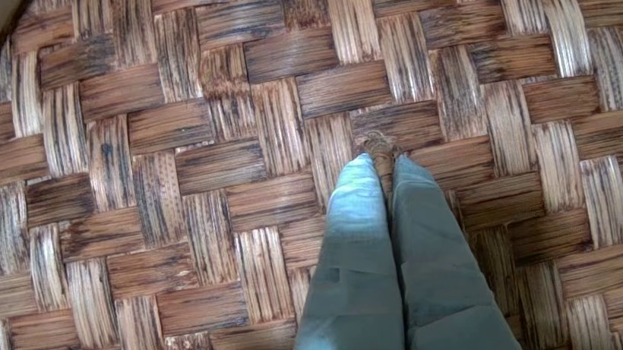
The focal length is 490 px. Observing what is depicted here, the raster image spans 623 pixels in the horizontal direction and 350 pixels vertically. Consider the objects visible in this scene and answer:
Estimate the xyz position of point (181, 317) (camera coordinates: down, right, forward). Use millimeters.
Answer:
(48, -44, 169)

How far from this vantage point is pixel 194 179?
170 mm

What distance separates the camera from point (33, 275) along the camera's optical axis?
0.568 feet

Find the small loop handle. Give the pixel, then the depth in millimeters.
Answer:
(379, 146), 166 millimeters

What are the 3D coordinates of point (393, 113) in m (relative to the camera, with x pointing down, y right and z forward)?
(-0.021, 0.028, 0.168)

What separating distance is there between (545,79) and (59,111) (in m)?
0.168

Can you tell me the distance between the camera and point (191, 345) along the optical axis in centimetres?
16.8

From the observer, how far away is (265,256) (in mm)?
166

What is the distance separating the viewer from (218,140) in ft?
0.559

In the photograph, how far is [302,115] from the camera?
6.65 inches

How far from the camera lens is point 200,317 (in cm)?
16.8

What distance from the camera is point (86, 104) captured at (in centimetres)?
17.2

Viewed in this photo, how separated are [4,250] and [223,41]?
10.4 cm

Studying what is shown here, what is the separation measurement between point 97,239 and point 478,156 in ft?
0.437

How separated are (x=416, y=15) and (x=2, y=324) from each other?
0.177 meters
